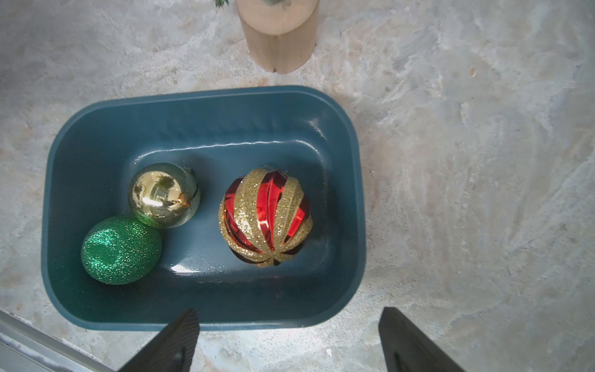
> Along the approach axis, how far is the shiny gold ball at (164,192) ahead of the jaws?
103 millimeters
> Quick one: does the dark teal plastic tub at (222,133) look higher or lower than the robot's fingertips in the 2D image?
higher
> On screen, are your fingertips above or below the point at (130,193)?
below
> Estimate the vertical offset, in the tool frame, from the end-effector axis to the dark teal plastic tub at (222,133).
up by 46 millimeters
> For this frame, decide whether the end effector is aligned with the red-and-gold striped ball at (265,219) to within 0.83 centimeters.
no
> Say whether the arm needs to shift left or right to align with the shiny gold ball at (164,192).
left
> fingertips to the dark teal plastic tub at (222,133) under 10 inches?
yes
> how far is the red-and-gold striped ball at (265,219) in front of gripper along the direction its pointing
63 millimeters
